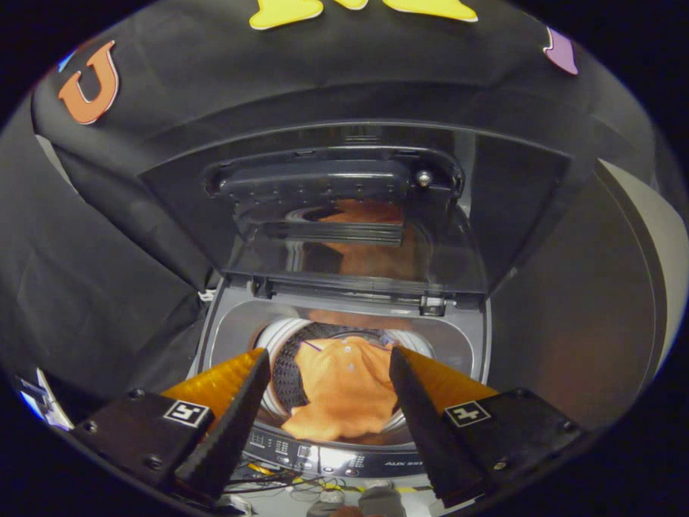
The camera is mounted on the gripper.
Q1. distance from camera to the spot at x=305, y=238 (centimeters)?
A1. 22.0cm

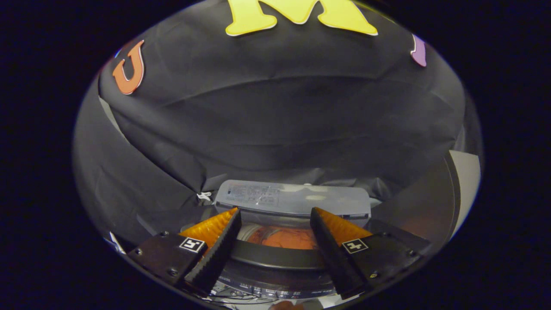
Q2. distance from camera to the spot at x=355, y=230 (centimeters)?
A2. 9.0cm

